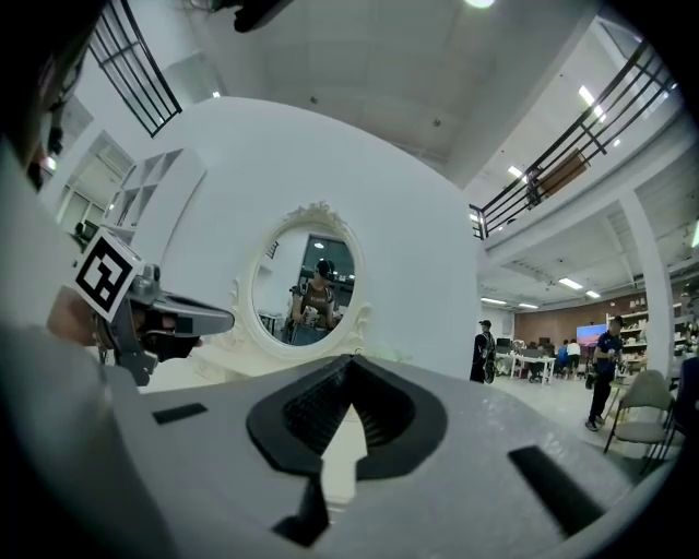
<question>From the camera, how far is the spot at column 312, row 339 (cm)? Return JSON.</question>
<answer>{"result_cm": 66.4}</answer>
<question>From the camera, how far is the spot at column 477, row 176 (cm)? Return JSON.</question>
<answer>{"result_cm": 335.1}</answer>
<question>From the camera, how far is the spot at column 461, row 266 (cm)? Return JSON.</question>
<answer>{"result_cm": 80.1}</answer>
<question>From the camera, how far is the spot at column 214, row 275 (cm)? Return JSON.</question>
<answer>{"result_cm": 64.5}</answer>
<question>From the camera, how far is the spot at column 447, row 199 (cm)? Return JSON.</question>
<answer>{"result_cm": 91.2}</answer>
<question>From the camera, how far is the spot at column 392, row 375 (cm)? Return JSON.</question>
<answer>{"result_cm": 7.8}</answer>
